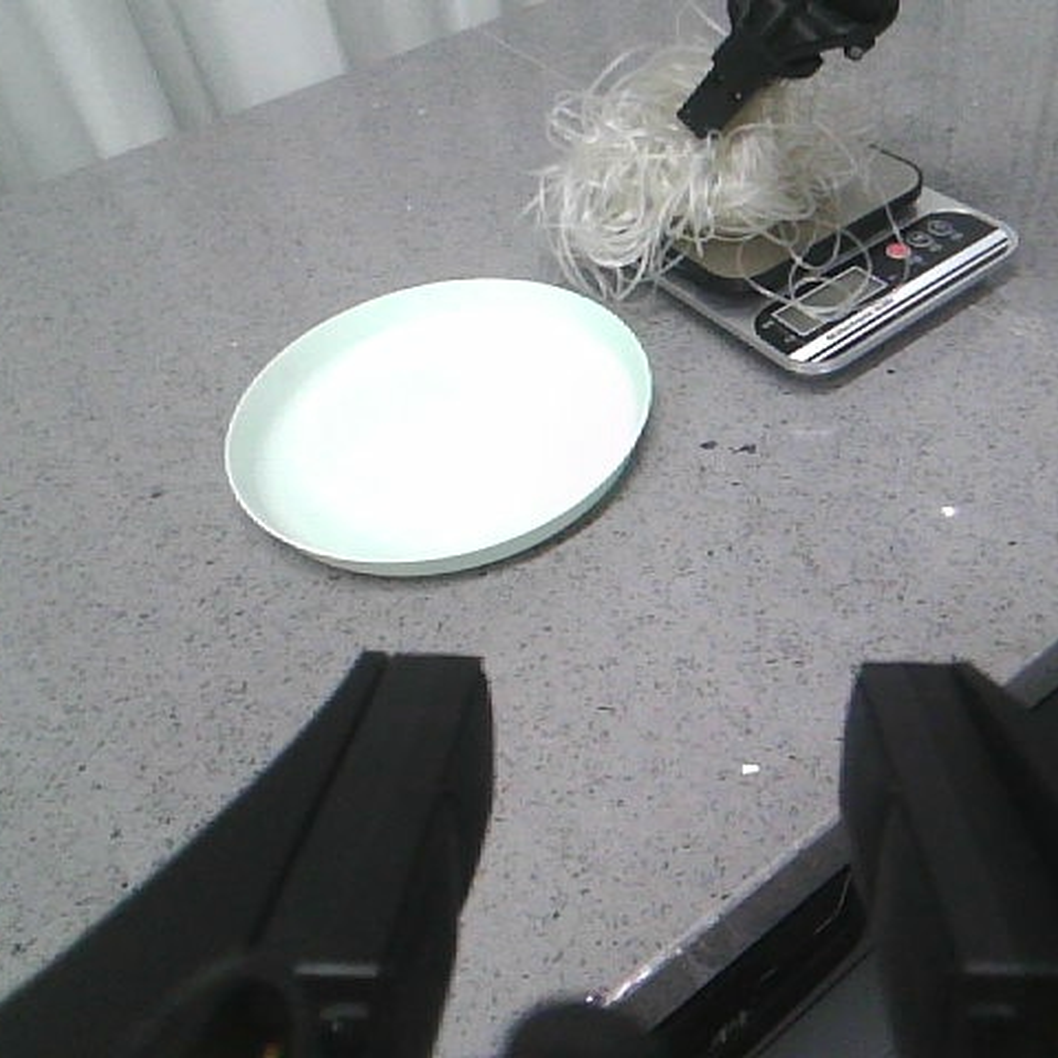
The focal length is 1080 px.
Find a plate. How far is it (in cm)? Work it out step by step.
Location: (444, 424)
Endpoints: (229, 481), (648, 376)
Size in pixels = sqrt((648 - 229)^2 + (481 - 376)^2) = 432 px
True size: about 18.0 cm
Distance from the camera = focal length * true size / size in pixels = 1080 * 18.0 / 432 = 45.0 cm
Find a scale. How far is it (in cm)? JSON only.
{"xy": [900, 247], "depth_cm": 52.2}
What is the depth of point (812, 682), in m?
0.379
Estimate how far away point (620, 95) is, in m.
0.500
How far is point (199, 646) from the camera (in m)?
0.412
